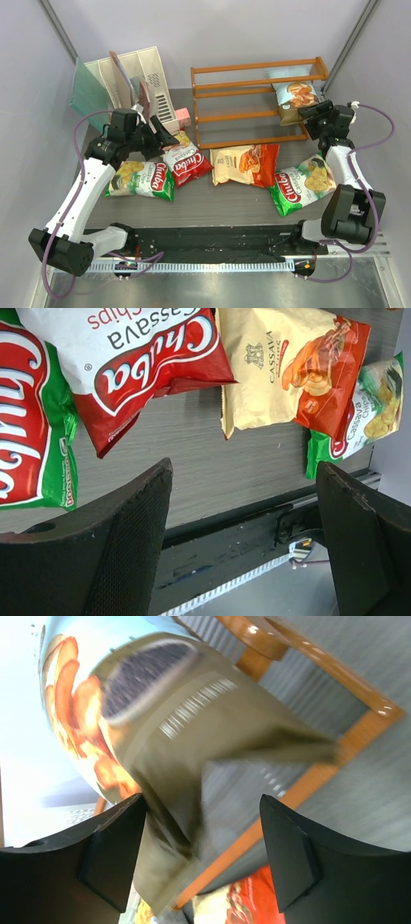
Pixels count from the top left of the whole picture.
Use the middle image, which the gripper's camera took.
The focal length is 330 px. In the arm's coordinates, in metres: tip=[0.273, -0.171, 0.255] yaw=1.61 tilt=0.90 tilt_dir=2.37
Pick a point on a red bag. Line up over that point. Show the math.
Red bag: at (131, 331)
Spot straight below the gripper: (110, 400)
Gap right in the picture ≈ 0.017 m
Gap up in the picture ≈ 0.055 m
Picture right, in the arm's axes = (cos(yaw), sin(yaw)) = (cos(1.61), sin(1.61)) = (-0.039, 0.999)
Picture up, in the arm's axes = (-sin(yaw), cos(yaw)) = (-0.999, -0.039)
Move = gap right × picture right + gap up × picture up = 0.017 × (-0.039, 0.999) + 0.055 × (-0.999, -0.039) = (-0.056, 0.015) m
Target = tip + move = (0.273, -0.171) + (-0.056, 0.015) = (0.217, -0.156) m
Length of the move = √((-0.056)² + 0.015²) = 0.058 m
Lined up before the move (within 0.02 m)? 0.058 ≥ 0.02, so no
